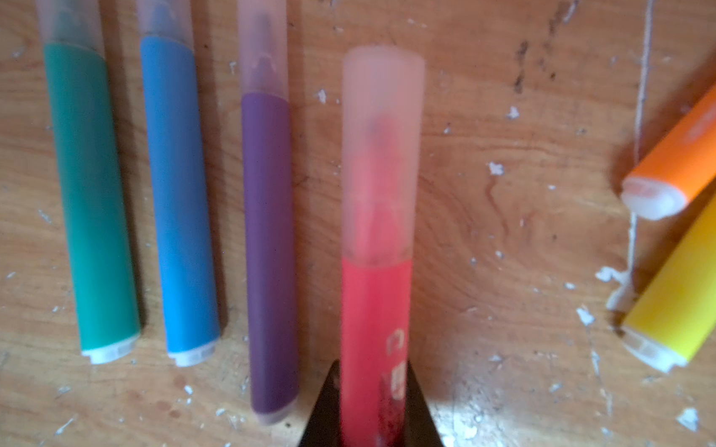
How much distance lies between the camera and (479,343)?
0.322 ft

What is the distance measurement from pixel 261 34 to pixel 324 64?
22mm

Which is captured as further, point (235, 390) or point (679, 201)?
point (235, 390)

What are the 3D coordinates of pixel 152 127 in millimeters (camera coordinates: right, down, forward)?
(-66, -29, 91)

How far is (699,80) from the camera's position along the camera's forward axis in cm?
8.8

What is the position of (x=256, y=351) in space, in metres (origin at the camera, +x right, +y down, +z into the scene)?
(-0.033, 0.039, 0.094)

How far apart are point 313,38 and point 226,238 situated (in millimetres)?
73

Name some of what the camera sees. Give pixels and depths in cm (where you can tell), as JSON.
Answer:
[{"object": "pink pen", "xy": [376, 311]}, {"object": "purple pen", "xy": [269, 255], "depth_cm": 9.3}]

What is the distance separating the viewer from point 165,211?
9.2 cm

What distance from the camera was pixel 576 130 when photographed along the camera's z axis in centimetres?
9.2

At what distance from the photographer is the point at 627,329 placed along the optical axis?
0.09 metres

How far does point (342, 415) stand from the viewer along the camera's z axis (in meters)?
0.07

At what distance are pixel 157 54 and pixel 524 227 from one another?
0.13m

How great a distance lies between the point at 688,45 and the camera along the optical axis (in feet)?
0.29

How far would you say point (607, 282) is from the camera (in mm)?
94

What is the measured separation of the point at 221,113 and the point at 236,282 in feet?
0.19
